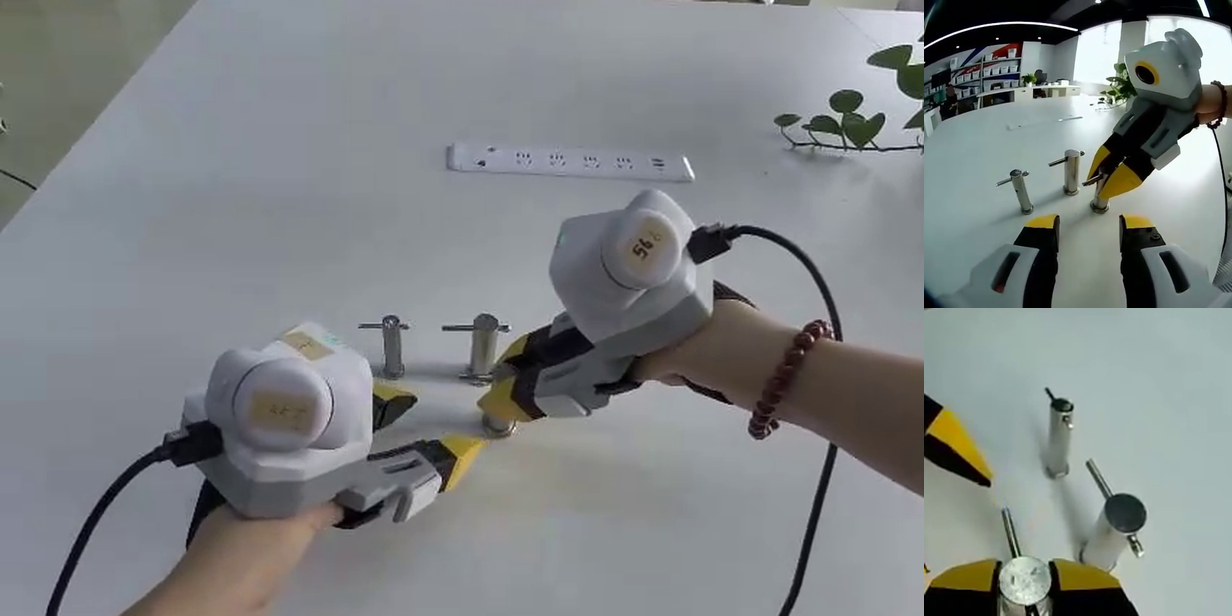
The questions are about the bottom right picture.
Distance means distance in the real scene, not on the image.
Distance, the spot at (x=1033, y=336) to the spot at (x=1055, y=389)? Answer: It's about 0.119 m.
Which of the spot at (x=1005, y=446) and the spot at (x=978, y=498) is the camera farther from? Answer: The spot at (x=1005, y=446) is more distant.
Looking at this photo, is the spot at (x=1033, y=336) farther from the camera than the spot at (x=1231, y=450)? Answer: yes
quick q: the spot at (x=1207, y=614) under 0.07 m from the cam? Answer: no
